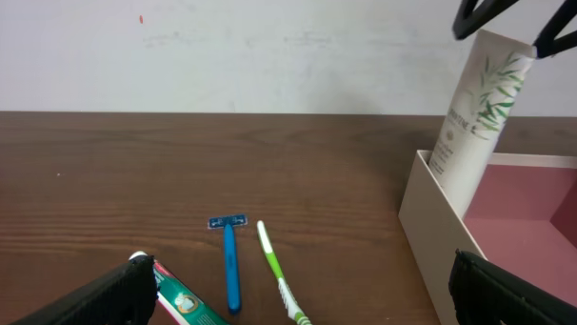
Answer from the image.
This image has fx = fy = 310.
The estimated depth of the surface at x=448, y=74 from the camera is 23.3 inches.
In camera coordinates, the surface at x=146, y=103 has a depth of 23.3 inches.
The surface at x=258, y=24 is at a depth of 20.7 inches.
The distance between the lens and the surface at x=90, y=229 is 13.3 inches.
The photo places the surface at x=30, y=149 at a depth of 18.6 inches.
